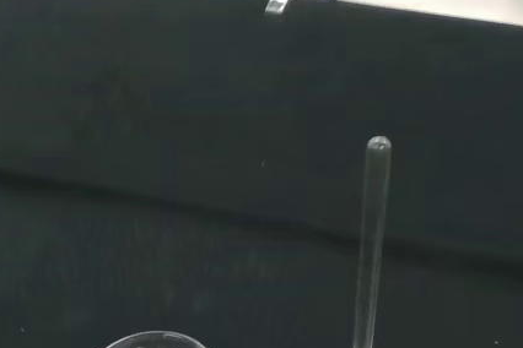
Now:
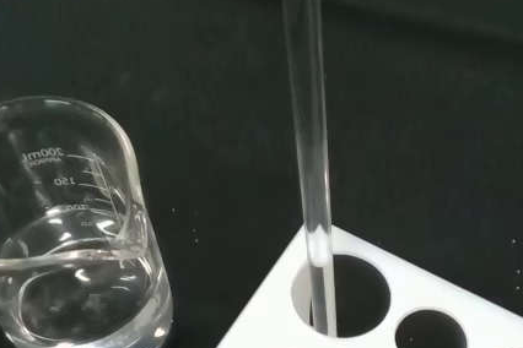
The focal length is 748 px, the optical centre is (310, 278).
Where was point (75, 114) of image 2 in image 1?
[173, 340]
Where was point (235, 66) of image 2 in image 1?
[251, 279]
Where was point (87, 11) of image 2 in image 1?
[137, 243]
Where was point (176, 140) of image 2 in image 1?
[213, 338]
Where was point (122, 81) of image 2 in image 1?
[168, 295]
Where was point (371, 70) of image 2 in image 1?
[351, 276]
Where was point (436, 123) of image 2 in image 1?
[403, 314]
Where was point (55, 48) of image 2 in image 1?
[116, 273]
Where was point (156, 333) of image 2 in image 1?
out of view
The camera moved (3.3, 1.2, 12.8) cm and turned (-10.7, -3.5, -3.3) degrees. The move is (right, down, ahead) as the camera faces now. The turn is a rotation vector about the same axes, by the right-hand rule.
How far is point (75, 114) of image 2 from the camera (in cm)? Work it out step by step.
Match in image 1: (173, 340)
Lens distortion: small
Corrected for the turn = (173, 340) rotated by (10.7, 3.5, 3.3) degrees = (220, 193)
Shift in x = 220 - 75 = 145 px
Pixels from centre = 220 - 310 = -90 px
Depth = (focal length * move right - pixels from centre * move ahead) / shift = (748 * 3.3 - (-90) * 12.8) / 145 = (2468.4 - (-1152)) / 145 = 3620.4 / 145 = 25.0 cm
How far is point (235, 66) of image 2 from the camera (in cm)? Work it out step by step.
Match in image 1: (251, 279)
Lens distortion: small
Corrected for the turn = (251, 279) rotated by (10.7, 3.5, 3.3) degrees = (300, 136)
Shift in y = 136 - 66 = 70 px
Pixels from centre = 136 - 278 = -142 px
Depth = (focal length * move down - pixels from centre * move ahead) / shift = (748 * 1.2 - (-142) * 12.8) / 70 = (897.6 - (-1817.6)) / 70 = 2715.2 / 70 = 38.8 cm
